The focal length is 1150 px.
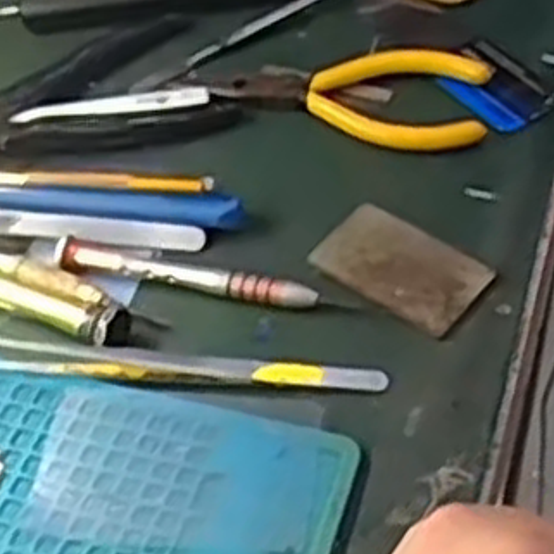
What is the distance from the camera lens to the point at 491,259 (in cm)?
41.3

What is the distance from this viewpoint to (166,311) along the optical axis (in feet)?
1.338

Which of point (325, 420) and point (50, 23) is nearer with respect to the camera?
point (325, 420)

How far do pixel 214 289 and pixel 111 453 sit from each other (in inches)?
2.77

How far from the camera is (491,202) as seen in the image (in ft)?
1.402

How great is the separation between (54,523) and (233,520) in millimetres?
54

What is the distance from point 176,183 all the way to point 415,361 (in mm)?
121

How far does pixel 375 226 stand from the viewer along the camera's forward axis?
0.422 meters

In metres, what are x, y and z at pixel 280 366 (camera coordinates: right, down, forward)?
(0.001, 0.030, 0.386)

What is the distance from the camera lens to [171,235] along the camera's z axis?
429 mm

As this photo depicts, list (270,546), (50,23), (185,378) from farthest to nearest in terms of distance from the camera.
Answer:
1. (50,23)
2. (185,378)
3. (270,546)

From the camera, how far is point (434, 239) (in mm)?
419

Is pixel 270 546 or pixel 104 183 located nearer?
pixel 270 546

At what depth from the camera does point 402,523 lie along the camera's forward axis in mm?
349

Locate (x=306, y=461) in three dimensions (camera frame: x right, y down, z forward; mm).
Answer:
(9, 58, 363)

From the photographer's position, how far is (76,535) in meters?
0.354

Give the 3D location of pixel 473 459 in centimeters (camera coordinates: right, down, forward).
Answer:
(6.2, 5.8, 36.0)

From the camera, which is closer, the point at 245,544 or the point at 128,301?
the point at 245,544

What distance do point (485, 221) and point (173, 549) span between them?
6.55 inches

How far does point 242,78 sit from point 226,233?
0.083 m

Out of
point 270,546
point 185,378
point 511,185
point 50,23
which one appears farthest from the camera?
point 50,23

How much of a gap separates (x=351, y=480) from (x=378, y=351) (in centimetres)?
5.1

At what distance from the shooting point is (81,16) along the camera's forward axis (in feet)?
1.685
